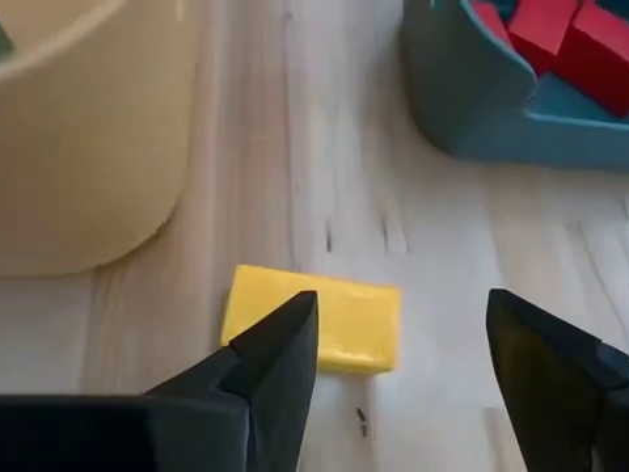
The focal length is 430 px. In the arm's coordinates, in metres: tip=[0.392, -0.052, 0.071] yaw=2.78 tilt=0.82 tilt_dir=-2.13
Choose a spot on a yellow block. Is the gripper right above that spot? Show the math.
Yellow block: pixel (359, 325)
Going straight down, the gripper lands at: (363, 346)
Error right in the image ≈ -0.002 m
Error up in the image ≈ 0.007 m
Image right, in the arm's axes = (cos(yaw), sin(yaw)) = (cos(2.78), sin(2.78)) = (-0.935, 0.354)
Image up, in the arm's axes = (-sin(yaw), cos(yaw)) = (-0.354, -0.935)
Move = error right × image right + error up × image up = -0.002 × (-0.935, 0.354) + 0.007 × (-0.354, -0.935) = (-0.001, -0.007) m
Target = tip + move = (0.392, -0.052) + (-0.001, -0.007) = (0.391, -0.059) m
Distance to move = √((-0.001)² + (-0.007)²) = 0.007 m
Lined up (within 0.02 m)? 0.007 < 0.02, so yes
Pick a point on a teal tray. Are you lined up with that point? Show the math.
Teal tray: pixel (562, 131)
Going straight down, the gripper lands at: (363, 346)
Error right in the image ≈ 0.084 m
Error up in the image ≈ 0.092 m
Image right, in the arm's axes = (cos(yaw), sin(yaw)) = (cos(2.78), sin(2.78)) = (-0.935, 0.354)
Image up, in the arm's axes = (-sin(yaw), cos(yaw)) = (-0.354, -0.935)
Move = error right × image right + error up × image up = 0.084 × (-0.935, 0.354) + 0.092 × (-0.354, -0.935) = (-0.111, -0.056) m
Target = tip + move = (0.392, -0.052) + (-0.111, -0.056) = (0.281, -0.108) m
Distance to move = √((-0.111)² + (-0.056)²) = 0.124 m
Lined up (within 0.02 m)? 0.124 ≥ 0.02, so no
